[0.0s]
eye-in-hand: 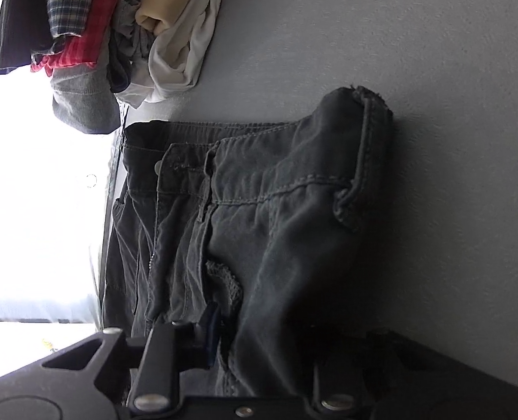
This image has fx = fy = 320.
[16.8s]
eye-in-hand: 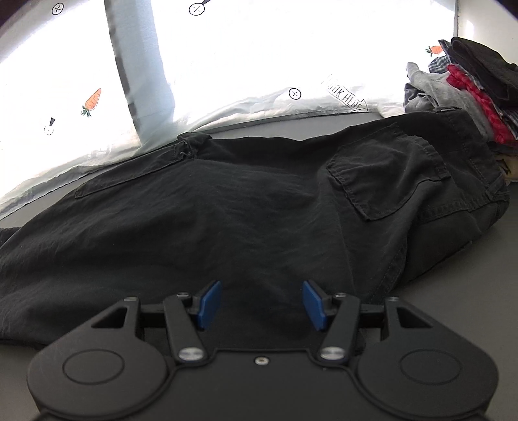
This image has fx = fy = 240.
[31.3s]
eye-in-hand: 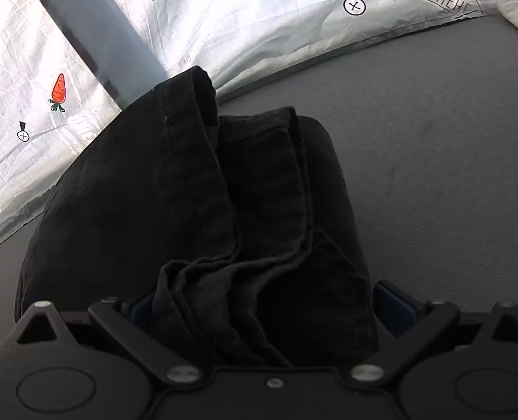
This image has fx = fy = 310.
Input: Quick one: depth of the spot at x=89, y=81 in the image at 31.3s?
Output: 0.375 m.
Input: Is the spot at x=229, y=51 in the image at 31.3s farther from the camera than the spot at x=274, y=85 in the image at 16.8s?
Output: No.
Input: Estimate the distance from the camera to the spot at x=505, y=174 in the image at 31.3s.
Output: 0.159 m.
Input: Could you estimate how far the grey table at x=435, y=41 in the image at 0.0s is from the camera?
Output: 0.093 m.
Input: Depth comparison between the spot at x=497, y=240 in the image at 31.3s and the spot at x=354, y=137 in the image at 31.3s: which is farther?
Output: The spot at x=354, y=137 in the image at 31.3s.
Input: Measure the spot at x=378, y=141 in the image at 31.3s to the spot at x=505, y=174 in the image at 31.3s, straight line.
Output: 0.107 m.
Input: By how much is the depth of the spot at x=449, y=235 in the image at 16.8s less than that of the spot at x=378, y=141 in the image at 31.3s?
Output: 0.077 m.
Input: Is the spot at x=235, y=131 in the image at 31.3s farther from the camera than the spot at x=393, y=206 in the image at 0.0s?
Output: Yes.
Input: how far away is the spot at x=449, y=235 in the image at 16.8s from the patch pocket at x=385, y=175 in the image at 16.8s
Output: 0.093 m.
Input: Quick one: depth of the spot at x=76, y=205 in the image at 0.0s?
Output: 0.604 m.
